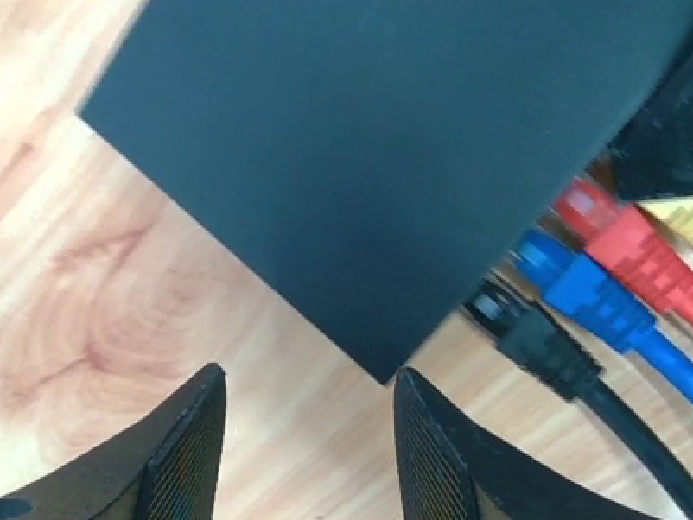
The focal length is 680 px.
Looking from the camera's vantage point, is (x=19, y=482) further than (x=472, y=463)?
Yes

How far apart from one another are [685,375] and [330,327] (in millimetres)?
77

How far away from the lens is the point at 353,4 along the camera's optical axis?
0.142m

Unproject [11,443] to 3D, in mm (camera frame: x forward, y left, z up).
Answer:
(208, 108, -59)

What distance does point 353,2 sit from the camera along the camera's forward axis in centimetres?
14.2

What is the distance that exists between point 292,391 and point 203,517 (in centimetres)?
7.0

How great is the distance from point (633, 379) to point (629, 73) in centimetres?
7.2

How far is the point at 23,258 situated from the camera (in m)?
0.199

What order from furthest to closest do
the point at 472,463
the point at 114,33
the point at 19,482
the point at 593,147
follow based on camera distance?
the point at 19,482 → the point at 114,33 → the point at 593,147 → the point at 472,463

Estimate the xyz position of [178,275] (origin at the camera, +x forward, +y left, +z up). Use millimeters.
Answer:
(188, 47, -4)

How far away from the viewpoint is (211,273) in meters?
0.185

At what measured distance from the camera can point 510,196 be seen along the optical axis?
13.9 centimetres

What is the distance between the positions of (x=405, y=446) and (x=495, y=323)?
0.038 meters

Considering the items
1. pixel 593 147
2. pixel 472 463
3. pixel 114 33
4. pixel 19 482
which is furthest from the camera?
pixel 19 482

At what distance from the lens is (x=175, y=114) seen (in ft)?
0.505

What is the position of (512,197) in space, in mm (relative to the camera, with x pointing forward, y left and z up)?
(139, -33, 12)

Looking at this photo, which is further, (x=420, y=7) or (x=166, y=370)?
(x=166, y=370)

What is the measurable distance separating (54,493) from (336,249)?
0.278 feet

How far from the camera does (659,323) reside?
0.159 meters

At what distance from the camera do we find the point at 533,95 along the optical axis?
136 mm

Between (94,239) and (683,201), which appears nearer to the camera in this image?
(683,201)

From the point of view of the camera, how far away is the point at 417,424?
0.382 feet
